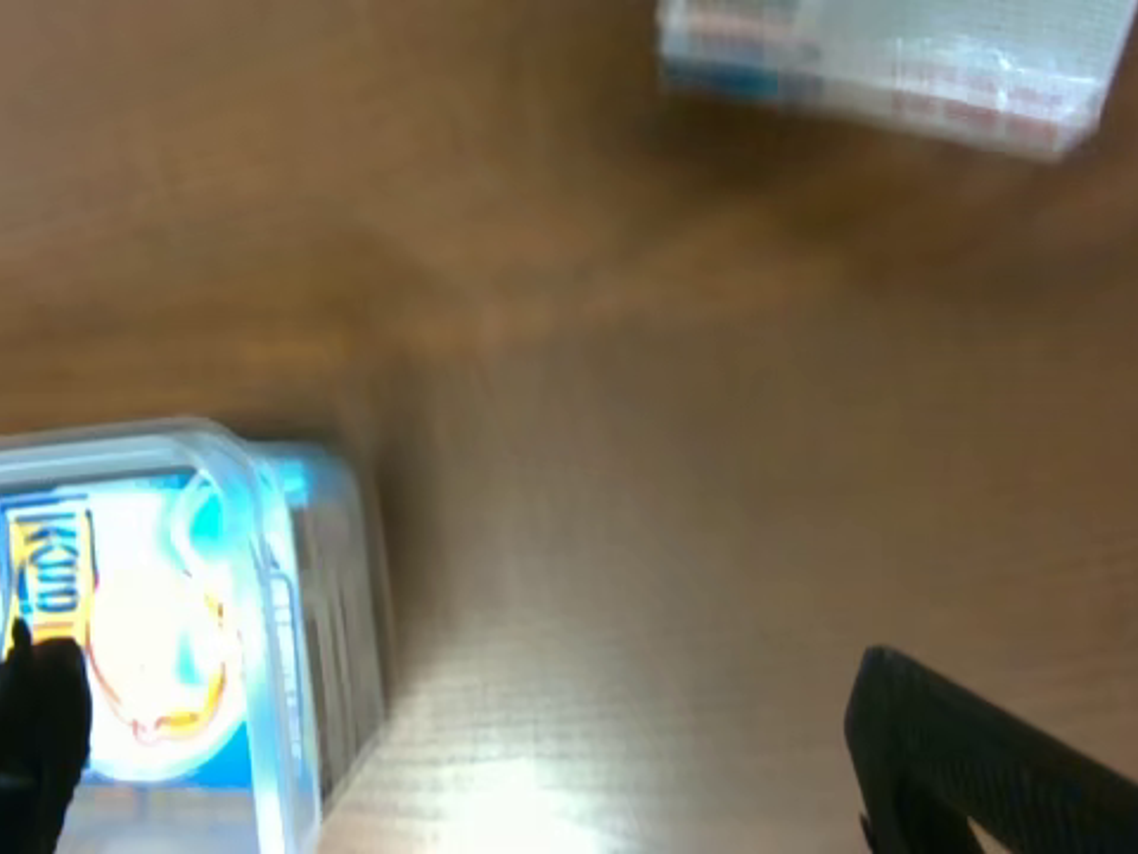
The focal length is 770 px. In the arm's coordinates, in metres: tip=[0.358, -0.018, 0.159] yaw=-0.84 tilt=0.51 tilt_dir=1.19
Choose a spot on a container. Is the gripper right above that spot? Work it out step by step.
Container: pixel (167, 537)
Where the gripper would land: (590, 540)
Error right in the image ≈ -0.123 m
Error up in the image ≈ 0.003 m
Image right, in the arm's axes = (cos(yaw), sin(yaw)) = (cos(-0.84), sin(-0.84)) = (0.667, -0.745)
Image up, in the arm's axes = (-sin(yaw), cos(yaw)) = (0.745, 0.667)
Move = error right × image right + error up × image up = -0.123 × (0.667, -0.745) + 0.003 × (0.745, 0.667) = (-0.080, 0.094) m
Target = tip + move = (0.358, -0.018) + (-0.080, 0.094) = (0.278, 0.076) m
Distance to move = √((-0.080)² + 0.094²) = 0.123 m
Lined up (within 0.02 m)? 0.123 ≥ 0.02, so no
